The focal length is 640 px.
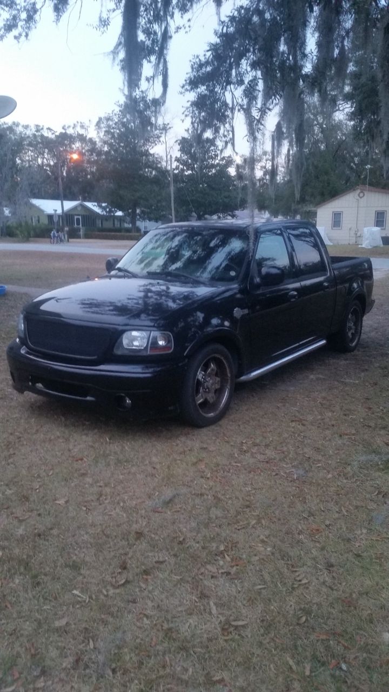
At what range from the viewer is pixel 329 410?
19.7 feet

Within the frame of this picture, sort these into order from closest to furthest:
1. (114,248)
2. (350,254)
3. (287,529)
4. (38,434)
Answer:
(287,529)
(38,434)
(350,254)
(114,248)

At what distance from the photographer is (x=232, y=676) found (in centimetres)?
262

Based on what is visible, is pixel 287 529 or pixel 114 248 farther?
pixel 114 248

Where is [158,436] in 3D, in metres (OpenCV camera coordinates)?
(-0.29, 0.73, 5.16)

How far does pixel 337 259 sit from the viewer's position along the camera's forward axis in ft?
27.8

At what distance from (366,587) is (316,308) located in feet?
13.9

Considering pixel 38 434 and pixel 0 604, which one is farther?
pixel 38 434

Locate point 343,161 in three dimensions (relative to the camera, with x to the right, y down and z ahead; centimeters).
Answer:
(312, -384, 1327)

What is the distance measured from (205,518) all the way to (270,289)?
287 centimetres

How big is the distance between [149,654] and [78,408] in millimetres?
3165

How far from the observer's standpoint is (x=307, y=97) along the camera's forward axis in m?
7.09

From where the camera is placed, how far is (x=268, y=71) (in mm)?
6703

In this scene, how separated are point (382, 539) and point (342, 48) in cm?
567

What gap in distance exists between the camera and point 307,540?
3656mm

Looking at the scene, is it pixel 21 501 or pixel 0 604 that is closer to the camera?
pixel 0 604

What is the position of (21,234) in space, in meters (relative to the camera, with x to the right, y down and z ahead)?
(-14.47, -9.28, 53.09)

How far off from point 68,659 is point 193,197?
19.5 metres

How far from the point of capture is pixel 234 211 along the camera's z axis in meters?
12.3

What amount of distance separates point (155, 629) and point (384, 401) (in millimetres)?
4085

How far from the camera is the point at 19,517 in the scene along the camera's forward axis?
3.86 meters

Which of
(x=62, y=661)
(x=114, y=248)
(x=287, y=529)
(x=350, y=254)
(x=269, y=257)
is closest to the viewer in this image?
(x=62, y=661)

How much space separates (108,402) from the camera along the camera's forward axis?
486 cm
